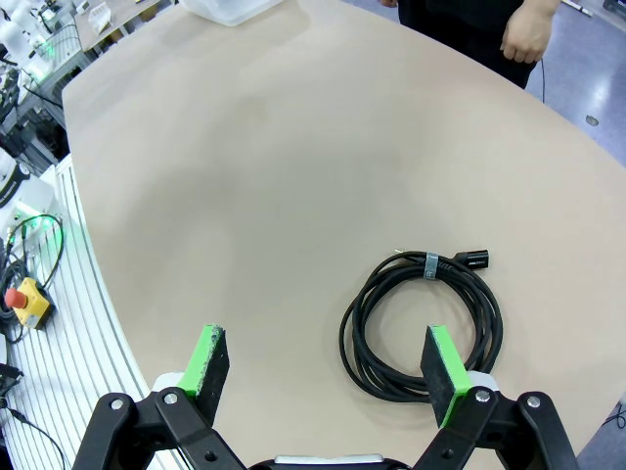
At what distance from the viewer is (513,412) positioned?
8.3 centimetres

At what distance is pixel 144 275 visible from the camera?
0.39 metres

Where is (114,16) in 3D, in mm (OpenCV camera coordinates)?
(-1035, -1174, 1347)

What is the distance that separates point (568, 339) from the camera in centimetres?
26.3

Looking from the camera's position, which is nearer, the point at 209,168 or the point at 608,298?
the point at 608,298

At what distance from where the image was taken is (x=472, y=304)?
0.964 feet

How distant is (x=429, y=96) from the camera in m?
0.42

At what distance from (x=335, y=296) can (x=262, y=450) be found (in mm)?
162

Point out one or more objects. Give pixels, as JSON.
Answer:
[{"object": "coil", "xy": [421, 318]}]

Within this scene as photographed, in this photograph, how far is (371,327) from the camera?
12.29 inches

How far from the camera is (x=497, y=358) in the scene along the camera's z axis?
0.898 feet

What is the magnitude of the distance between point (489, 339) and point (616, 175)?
0.28m

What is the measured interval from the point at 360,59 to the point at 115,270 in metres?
0.46

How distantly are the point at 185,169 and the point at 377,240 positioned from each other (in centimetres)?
27.6

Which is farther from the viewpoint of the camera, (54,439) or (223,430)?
(54,439)

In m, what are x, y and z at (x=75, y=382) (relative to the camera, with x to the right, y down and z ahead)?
(-0.438, 0.254, 0.507)

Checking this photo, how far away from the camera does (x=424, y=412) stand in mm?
269

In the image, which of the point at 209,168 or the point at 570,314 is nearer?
the point at 570,314
